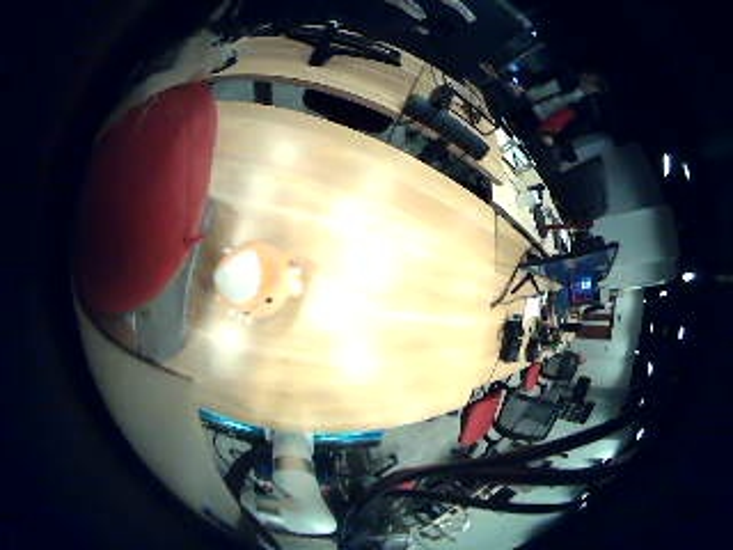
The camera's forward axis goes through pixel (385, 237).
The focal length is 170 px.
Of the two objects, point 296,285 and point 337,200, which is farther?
point 337,200

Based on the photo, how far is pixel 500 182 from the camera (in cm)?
54.7

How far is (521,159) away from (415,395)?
150.8 centimetres

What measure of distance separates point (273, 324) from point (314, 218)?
0.22m

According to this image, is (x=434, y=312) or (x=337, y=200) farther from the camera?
(x=434, y=312)

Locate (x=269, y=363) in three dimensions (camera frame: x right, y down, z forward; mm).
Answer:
(-224, 216, 257)

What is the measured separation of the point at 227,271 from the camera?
0.18 meters

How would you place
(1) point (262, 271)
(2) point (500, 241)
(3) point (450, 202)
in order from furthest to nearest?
(2) point (500, 241) > (3) point (450, 202) > (1) point (262, 271)

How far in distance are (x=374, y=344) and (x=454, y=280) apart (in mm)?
276

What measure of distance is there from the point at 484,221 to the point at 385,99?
0.50 meters

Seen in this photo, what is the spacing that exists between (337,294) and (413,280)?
180 millimetres

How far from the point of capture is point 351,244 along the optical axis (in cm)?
35.5

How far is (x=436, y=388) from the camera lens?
0.40 m

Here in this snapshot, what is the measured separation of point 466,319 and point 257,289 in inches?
20.52

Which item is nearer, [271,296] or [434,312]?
[271,296]

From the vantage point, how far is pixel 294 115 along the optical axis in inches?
12.88

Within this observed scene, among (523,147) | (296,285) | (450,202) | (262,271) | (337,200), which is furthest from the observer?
(523,147)

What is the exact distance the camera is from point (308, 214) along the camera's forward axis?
12.80 inches

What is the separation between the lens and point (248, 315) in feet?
0.67

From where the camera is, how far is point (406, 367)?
37.2 cm

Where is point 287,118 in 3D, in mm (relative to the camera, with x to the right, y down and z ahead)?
(-241, -337, 320)

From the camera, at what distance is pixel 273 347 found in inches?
10.50

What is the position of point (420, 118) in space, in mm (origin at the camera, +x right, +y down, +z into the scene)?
(96, -354, 372)
